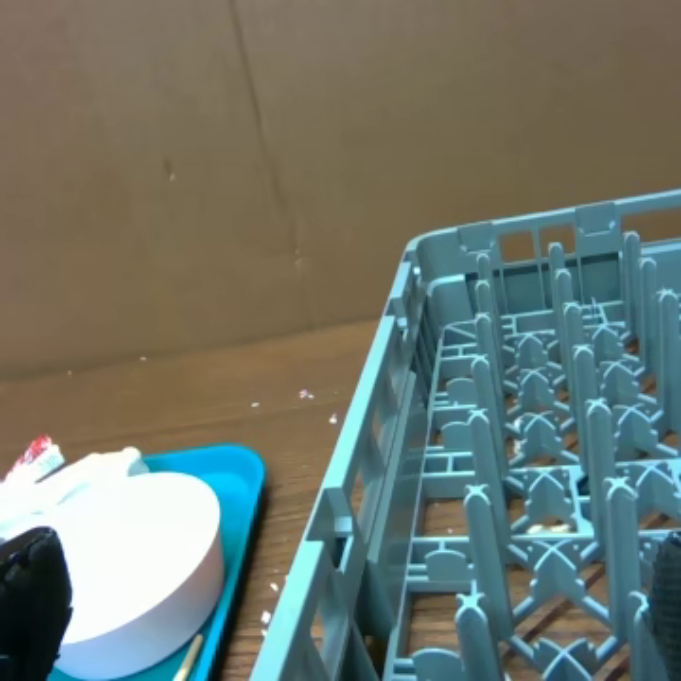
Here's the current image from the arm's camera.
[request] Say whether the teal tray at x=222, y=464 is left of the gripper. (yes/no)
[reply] Yes.
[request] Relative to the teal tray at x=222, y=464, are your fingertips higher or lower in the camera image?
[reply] Lower.
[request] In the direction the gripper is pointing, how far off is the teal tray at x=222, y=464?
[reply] Roughly 0.299 m.
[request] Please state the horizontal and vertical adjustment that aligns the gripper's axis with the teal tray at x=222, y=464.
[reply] 0.101 m left, 0.200 m down.
